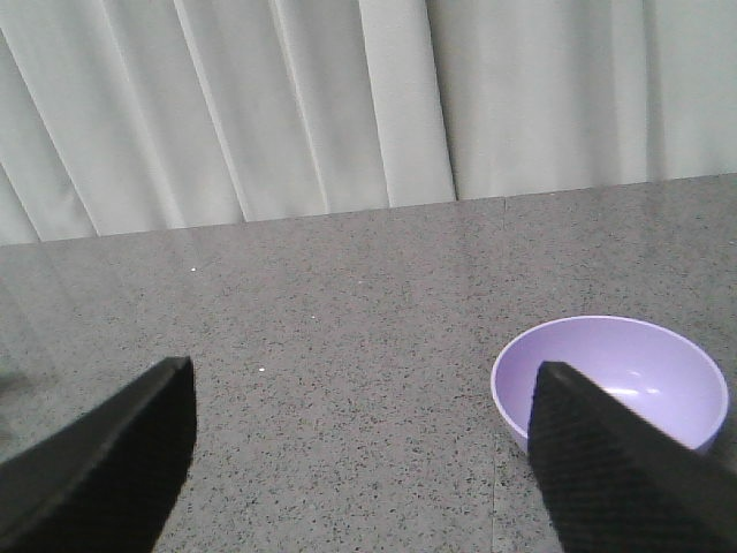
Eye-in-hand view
- At what distance from the camera does the spot at pixel (446, 417) appear?
[1] 28.7 inches
[2] 17.0 inches
- 2
- Compute the depth of the spot at pixel (569, 335) in camera coordinates.
[1] 35.7 inches
[2] 77.7 inches
[3] 169.3 inches
[4] 16.4 inches
- 4
- What depth does the camera see the spot at pixel (47, 92) at?
[1] 33.1 inches
[2] 66.6 inches
- 1
